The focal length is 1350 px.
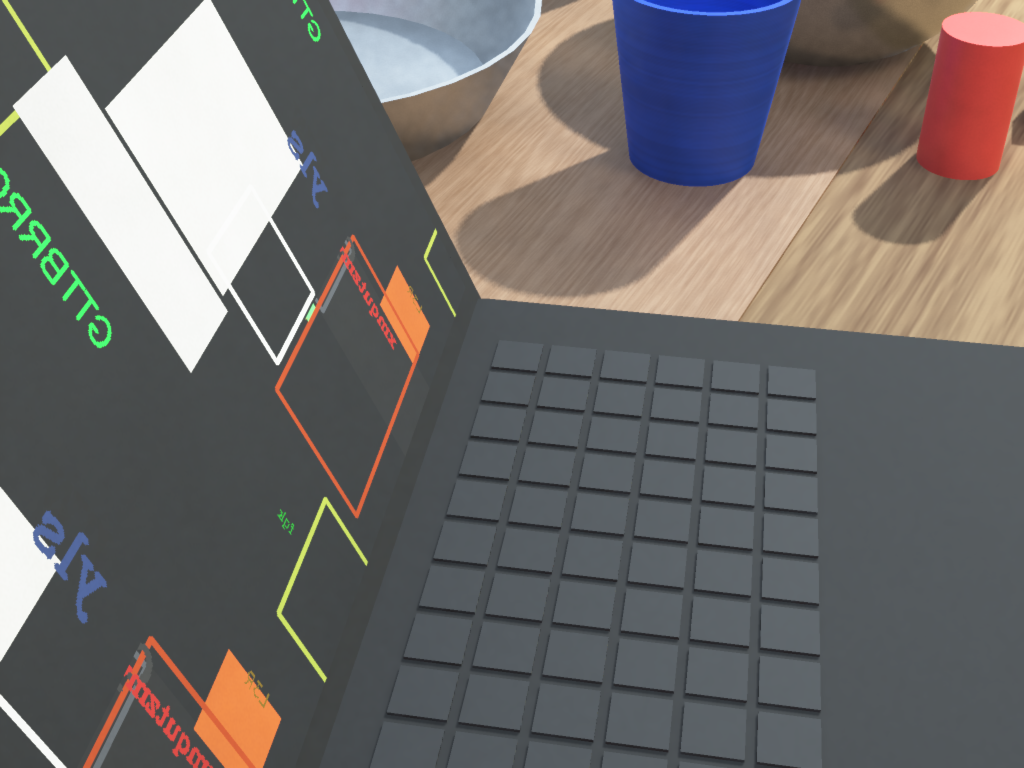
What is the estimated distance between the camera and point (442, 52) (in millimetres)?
701

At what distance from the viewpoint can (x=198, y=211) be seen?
0.344 metres

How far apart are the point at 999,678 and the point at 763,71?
29.2 cm

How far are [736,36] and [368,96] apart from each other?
169 millimetres

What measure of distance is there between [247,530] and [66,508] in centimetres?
6.3

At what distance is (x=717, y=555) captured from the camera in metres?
0.395

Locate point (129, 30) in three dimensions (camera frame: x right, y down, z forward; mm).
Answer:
(-95, -88, 335)

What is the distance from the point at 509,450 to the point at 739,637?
10.2cm

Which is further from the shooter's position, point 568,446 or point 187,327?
point 568,446

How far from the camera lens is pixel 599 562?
39.3 cm

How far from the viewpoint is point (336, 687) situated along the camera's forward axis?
0.353 m

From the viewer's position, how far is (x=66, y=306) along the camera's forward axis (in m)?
0.289

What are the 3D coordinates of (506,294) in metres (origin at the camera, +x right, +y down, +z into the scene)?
(-0.002, -0.035, 0.528)

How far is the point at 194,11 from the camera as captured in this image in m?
0.365

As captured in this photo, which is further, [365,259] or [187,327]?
[365,259]

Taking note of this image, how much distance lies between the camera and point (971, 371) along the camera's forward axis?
46.7 centimetres

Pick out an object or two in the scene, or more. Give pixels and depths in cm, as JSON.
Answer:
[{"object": "cylinder", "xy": [971, 95], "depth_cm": 57.9}]

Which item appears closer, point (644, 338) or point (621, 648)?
point (621, 648)
